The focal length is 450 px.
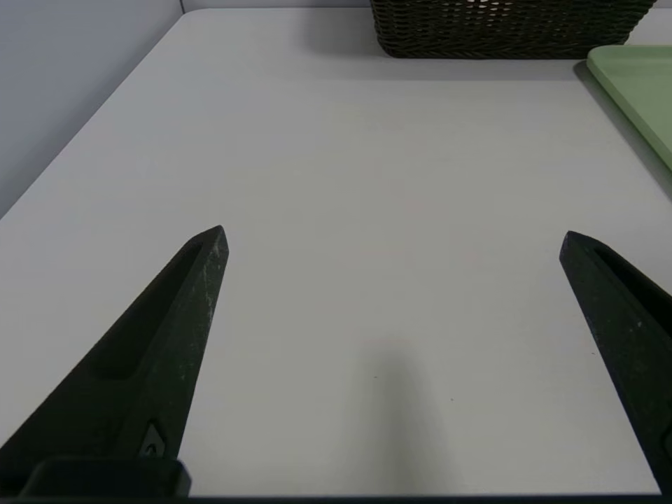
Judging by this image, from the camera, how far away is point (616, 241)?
0.806 ft

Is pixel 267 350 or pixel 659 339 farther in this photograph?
pixel 267 350

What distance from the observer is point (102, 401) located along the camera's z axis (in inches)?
2.77

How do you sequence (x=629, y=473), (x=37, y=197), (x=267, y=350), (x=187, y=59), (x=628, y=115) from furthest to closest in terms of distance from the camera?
(x=187, y=59)
(x=628, y=115)
(x=37, y=197)
(x=267, y=350)
(x=629, y=473)

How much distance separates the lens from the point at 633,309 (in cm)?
8.8

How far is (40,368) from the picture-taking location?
20.7cm

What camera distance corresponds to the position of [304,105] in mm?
377

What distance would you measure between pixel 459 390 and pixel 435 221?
10.9 cm

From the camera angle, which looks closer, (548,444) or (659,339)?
(659,339)

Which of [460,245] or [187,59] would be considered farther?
[187,59]

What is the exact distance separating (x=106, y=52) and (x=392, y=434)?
0.424 metres

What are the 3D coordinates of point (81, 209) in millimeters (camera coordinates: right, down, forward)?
(-159, -27, 290)

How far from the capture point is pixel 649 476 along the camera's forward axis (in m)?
0.158

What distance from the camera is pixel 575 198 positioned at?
0.275 m

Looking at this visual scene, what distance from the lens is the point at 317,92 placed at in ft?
1.291

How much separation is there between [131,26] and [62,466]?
51.1 cm

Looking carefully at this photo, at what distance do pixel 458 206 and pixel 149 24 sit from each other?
1.378 feet

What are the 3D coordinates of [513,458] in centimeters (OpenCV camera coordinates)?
(6.7, 7.8, 16.6)

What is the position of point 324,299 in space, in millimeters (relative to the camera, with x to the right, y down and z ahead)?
(-5, 24, 227)

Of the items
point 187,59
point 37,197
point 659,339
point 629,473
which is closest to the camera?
point 659,339

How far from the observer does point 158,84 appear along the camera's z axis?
16.51 inches

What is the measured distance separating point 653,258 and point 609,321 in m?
0.177

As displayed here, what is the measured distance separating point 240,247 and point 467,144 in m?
0.181
